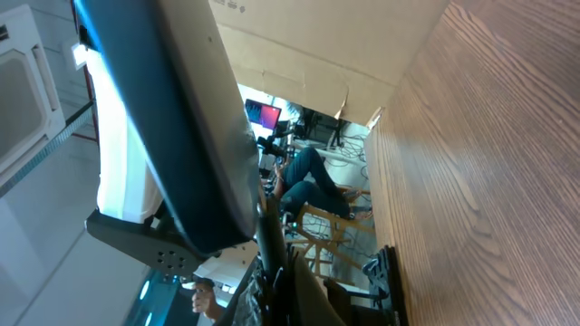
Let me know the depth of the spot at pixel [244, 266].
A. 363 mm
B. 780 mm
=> A.
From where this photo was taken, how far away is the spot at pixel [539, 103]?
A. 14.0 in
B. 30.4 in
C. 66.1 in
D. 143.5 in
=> A.
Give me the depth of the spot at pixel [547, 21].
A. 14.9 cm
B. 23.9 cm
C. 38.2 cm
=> C.
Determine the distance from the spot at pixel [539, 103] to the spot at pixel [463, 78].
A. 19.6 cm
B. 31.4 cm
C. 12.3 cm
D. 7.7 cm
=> A.
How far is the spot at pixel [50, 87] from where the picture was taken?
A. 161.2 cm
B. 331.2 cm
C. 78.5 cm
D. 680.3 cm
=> B.
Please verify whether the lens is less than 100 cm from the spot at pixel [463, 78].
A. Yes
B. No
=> A.
